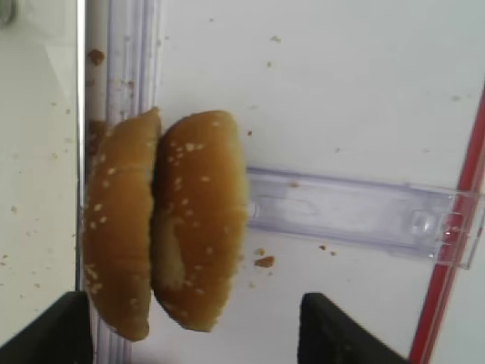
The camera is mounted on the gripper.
<question>Scanning the image from right to left, is the bun near (200, 187) passed before the red strip near (419, 352)?</question>
<answer>No</answer>
<question>Working leftmost-first in the camera view, which should be grasped before the other, the red strip near (419, 352) or the bun near (200, 187)?</question>
<answer>The bun</answer>
<question>Should the photographer's focus distance for the red strip near (419, 352) be set farther or nearer compared with that for the bun near (200, 187)?</question>
<answer>Farther</answer>
<question>Considering only the red strip near (419, 352) and the bun near (200, 187), is the red strip near (419, 352) in the foreground or the background?</question>
<answer>The background</answer>
